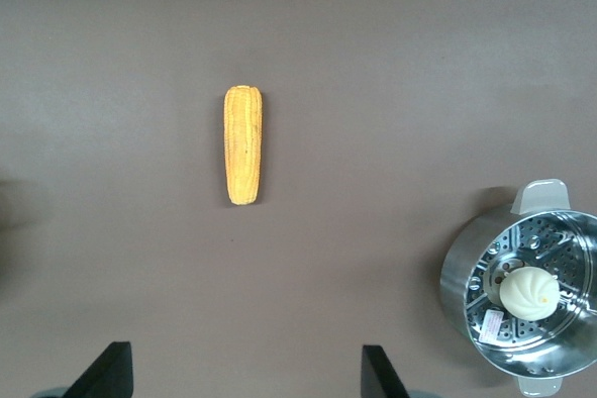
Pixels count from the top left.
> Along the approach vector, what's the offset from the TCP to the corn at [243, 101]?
0.350 metres ahead.
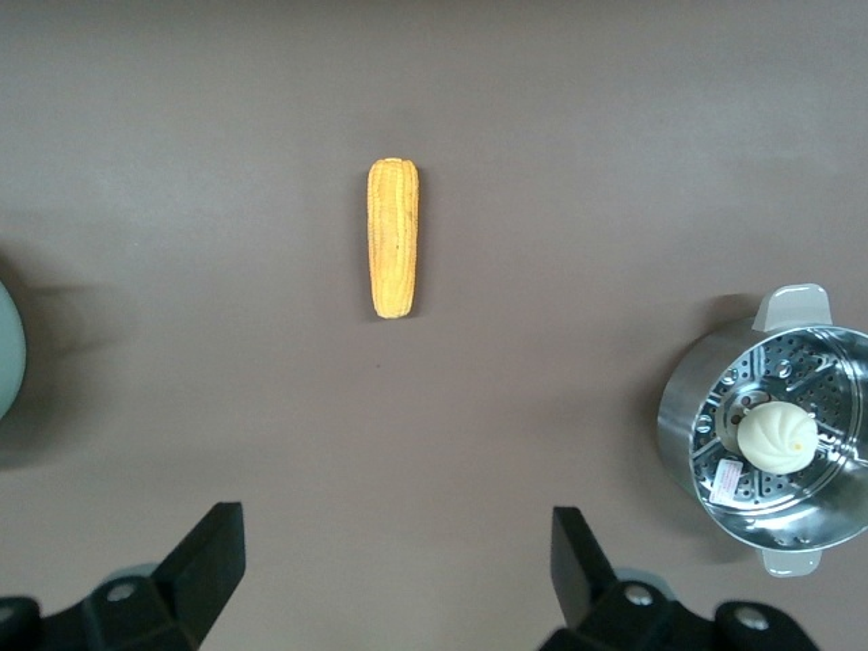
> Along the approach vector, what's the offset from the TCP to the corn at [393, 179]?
0.350 metres ahead.
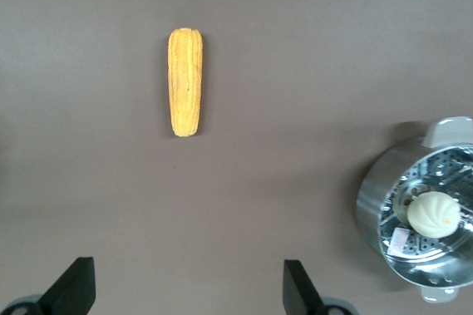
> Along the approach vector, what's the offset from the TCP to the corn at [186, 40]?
0.302 metres ahead.
